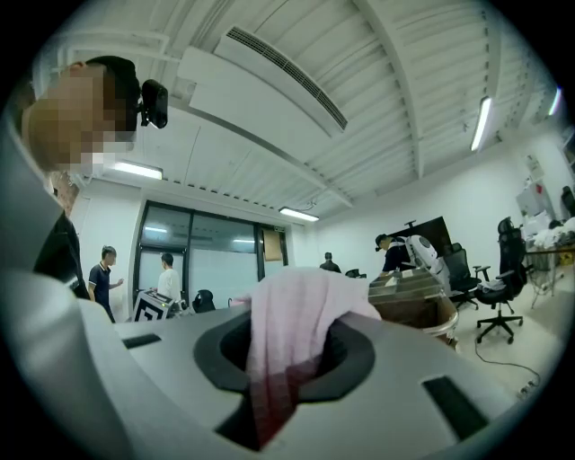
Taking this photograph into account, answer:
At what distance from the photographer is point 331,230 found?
3889 mm

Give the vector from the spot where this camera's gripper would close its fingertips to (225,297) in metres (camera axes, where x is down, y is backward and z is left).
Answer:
(1.422, -2.451, 1.299)

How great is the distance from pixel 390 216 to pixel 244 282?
378.5 cm

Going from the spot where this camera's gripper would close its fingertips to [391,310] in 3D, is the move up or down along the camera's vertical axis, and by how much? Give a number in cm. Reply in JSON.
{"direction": "down", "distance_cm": 30.5}

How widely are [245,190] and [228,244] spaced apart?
1328 mm

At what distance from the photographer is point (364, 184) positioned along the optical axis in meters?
2.869

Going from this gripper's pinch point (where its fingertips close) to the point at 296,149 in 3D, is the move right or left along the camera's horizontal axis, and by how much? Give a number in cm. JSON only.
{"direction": "right", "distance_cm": 12.2}

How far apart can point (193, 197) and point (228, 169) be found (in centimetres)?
95.7

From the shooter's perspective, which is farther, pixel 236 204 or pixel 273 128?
pixel 236 204

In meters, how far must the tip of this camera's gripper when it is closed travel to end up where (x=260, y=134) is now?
1.594

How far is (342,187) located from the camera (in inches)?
115.04

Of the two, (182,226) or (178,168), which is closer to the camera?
(178,168)

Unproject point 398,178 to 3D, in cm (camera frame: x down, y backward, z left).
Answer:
(-121.8, -263.2, -271.2)

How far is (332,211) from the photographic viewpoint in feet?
12.863

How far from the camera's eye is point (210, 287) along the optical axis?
2.438 meters

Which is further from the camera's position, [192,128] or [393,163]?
[393,163]

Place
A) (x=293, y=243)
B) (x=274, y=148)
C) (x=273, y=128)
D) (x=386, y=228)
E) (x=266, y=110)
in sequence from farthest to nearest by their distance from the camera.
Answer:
1. (x=293, y=243)
2. (x=386, y=228)
3. (x=274, y=148)
4. (x=273, y=128)
5. (x=266, y=110)

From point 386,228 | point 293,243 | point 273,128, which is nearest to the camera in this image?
point 273,128

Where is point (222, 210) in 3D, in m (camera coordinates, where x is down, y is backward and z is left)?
(-0.411, -2.940, 1.478)

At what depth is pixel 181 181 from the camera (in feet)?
6.900

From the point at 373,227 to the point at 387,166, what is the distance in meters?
1.476

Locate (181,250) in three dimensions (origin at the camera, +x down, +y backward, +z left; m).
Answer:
(0.427, -2.256, 2.070)

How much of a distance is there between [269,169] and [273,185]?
1.588 ft

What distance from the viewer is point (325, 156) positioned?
6.689 ft

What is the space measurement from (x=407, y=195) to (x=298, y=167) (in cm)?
268.5

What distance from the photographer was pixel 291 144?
1.430m

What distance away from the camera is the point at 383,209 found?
9.543 feet
